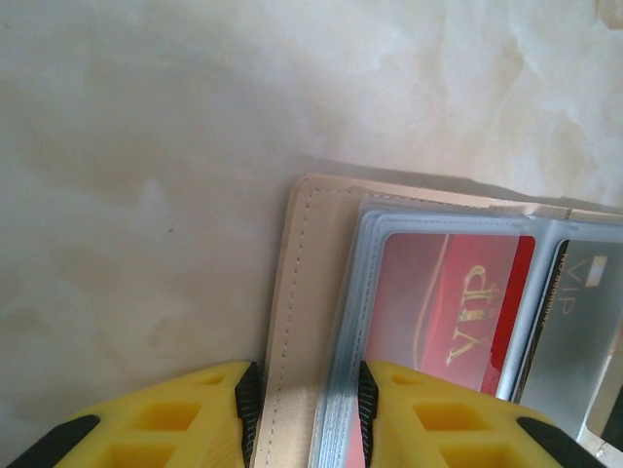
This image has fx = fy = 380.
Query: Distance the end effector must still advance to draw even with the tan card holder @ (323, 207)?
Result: 0.010 m
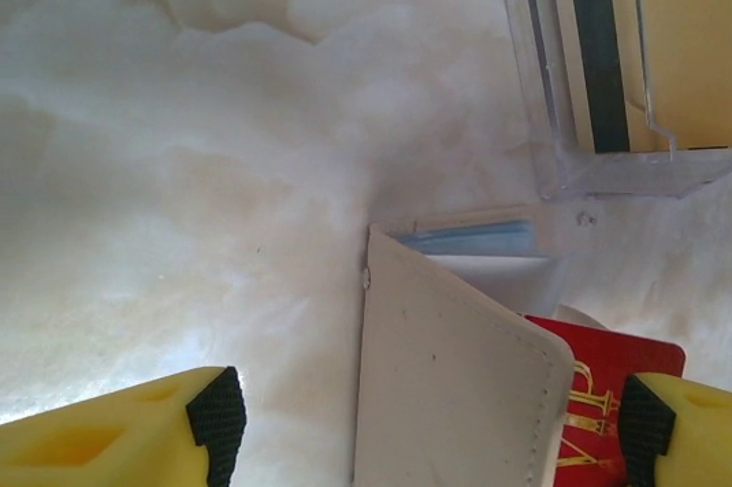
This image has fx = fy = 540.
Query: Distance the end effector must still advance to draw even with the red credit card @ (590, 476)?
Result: 0.013 m
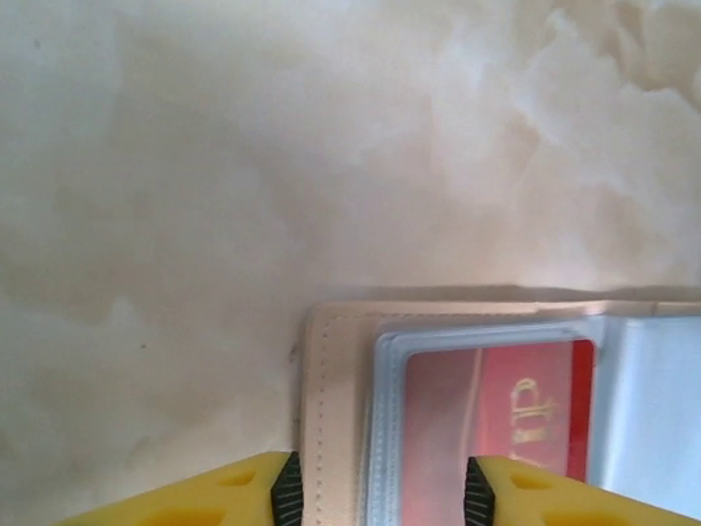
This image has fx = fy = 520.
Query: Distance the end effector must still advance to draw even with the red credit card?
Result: 0.031 m
